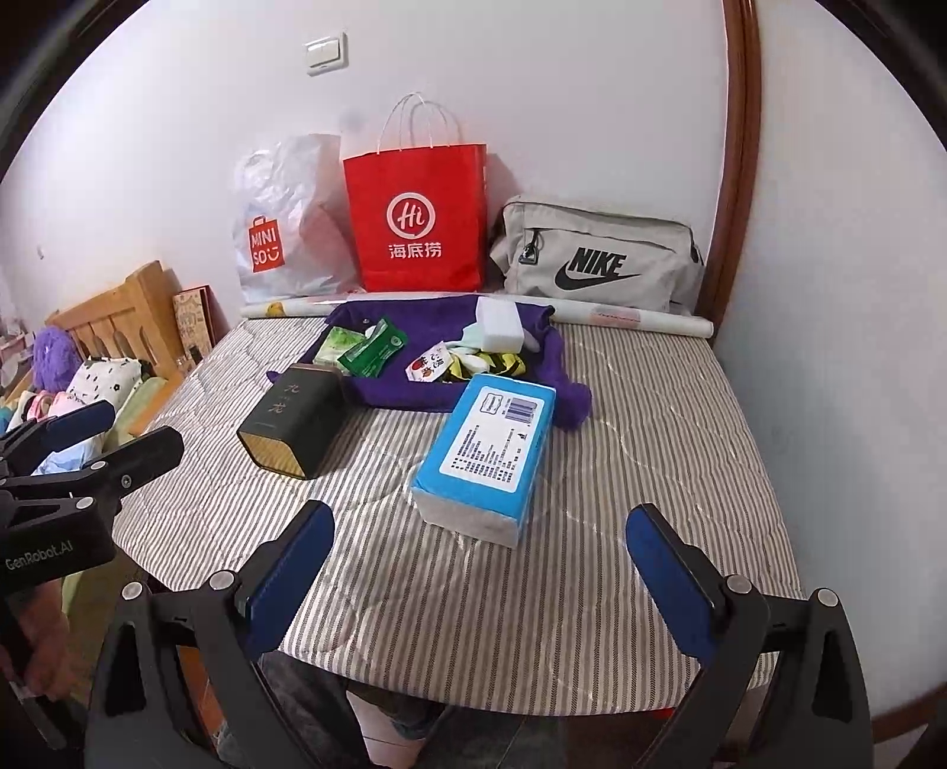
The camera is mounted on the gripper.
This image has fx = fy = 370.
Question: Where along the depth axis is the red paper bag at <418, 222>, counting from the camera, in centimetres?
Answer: 55.9

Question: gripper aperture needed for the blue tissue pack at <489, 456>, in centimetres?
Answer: 9.3

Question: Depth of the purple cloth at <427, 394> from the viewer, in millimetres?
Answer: 412

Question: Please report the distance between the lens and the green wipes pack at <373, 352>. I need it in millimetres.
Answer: 479

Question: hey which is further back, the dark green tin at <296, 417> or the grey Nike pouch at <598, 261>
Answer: grey Nike pouch

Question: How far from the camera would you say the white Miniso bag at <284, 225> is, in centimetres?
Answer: 51.5

